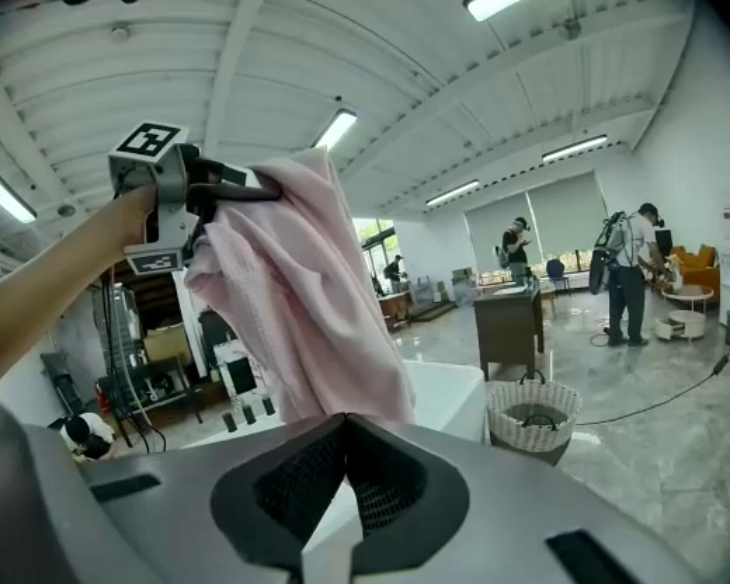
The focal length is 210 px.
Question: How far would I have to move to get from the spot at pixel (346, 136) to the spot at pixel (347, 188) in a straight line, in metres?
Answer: Around 1.41 m

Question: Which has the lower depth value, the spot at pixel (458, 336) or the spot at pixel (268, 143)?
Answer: The spot at pixel (268, 143)

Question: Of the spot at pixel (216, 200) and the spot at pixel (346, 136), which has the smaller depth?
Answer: The spot at pixel (216, 200)

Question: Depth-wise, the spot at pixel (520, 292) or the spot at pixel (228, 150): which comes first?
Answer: The spot at pixel (520, 292)

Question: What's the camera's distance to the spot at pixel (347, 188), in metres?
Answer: Around 3.73 m

